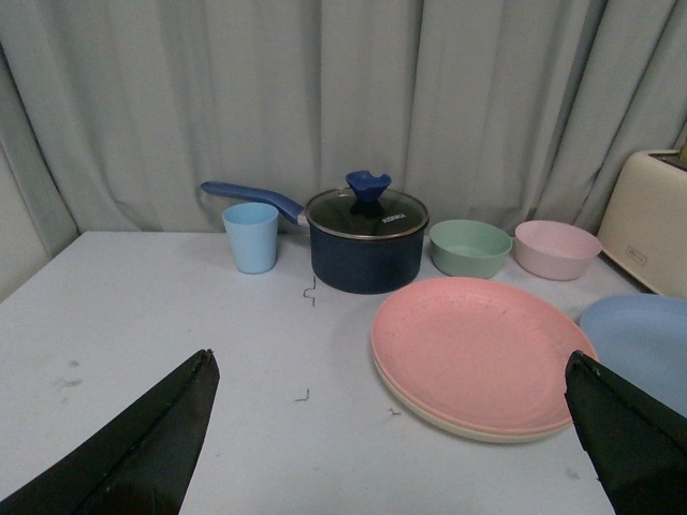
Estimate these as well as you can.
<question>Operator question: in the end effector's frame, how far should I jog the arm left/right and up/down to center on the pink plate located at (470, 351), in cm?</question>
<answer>right: 13.0 centimeters, then down: 24.6 centimeters</answer>
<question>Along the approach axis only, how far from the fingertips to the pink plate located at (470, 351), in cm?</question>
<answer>27.7 centimeters</answer>
